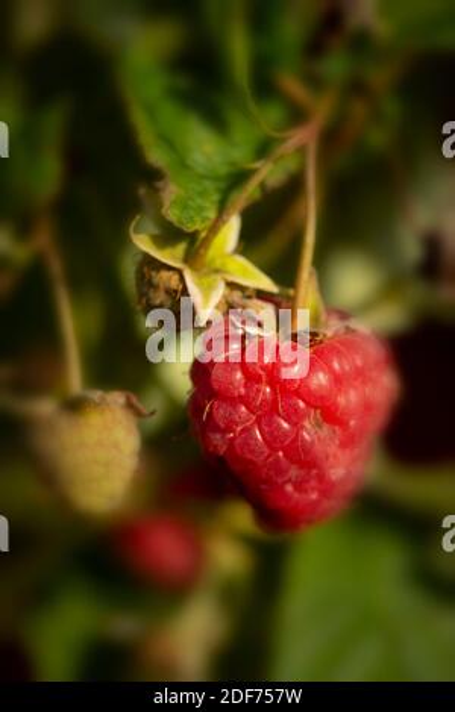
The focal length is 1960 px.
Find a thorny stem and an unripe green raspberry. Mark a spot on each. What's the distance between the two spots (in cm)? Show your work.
Thorny stem: pixel (307, 235), depth: about 18.7 cm
Unripe green raspberry: pixel (90, 449), depth: about 20.2 cm
Gap across the image: about 3.0 cm
Depth gap = 20.2 - 18.7 = 1.5 cm
Total distance = sqrt(gap across the image^2 + depth gap^2) = sqrt(3.0^2 + 1.5^2) = 3.4 cm
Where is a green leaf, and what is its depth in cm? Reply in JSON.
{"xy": [194, 140], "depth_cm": 21.3}
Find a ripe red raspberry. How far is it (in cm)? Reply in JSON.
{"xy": [294, 418], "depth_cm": 18.9}
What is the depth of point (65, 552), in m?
0.263
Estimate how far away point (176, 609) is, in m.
0.269
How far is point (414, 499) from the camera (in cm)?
25.6
